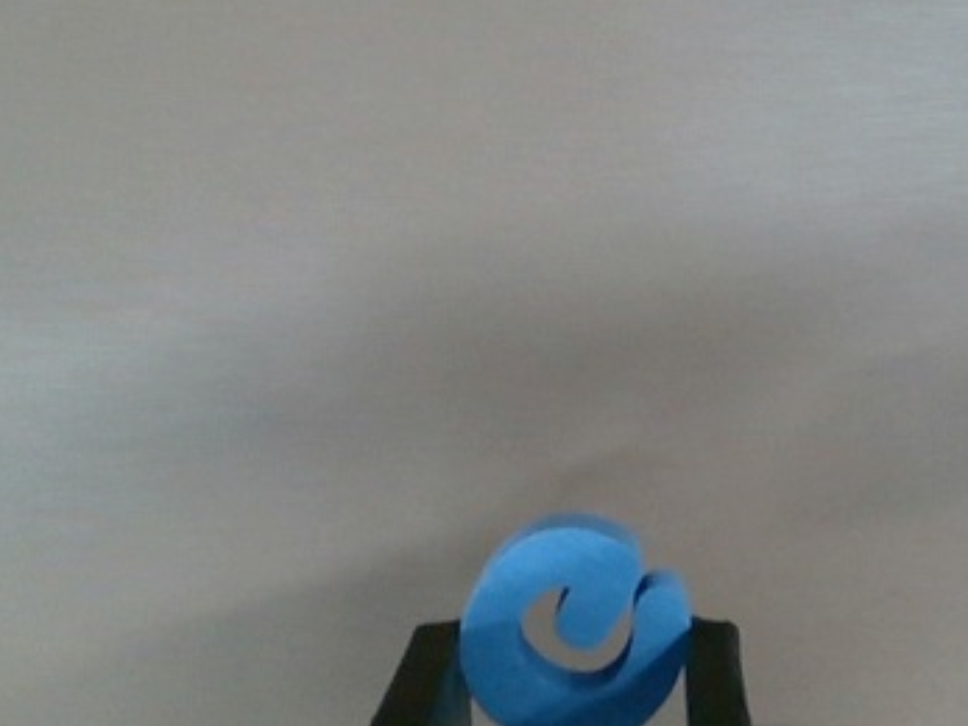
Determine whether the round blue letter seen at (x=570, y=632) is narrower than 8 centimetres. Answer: Yes.
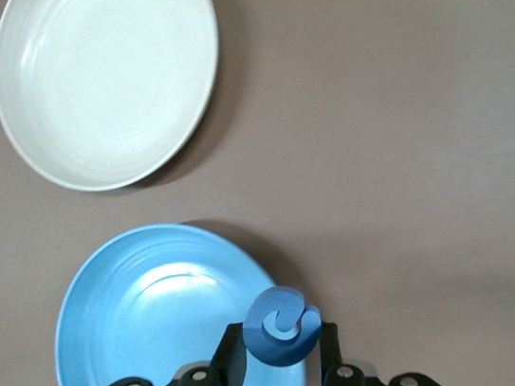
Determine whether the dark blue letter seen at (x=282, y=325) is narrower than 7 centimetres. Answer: Yes.
